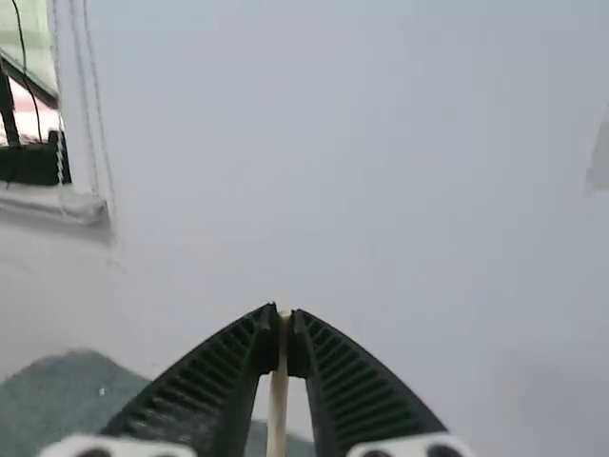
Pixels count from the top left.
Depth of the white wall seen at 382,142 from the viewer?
It's roughly 39.3 cm from the lens.
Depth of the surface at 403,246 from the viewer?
It's roughly 41.4 cm from the lens.
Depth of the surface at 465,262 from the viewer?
It's roughly 39.0 cm from the lens.
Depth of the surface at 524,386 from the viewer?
It's roughly 40.4 cm from the lens.
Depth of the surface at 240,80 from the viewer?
It's roughly 44.2 cm from the lens.
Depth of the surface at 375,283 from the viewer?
It's roughly 44.4 cm from the lens.
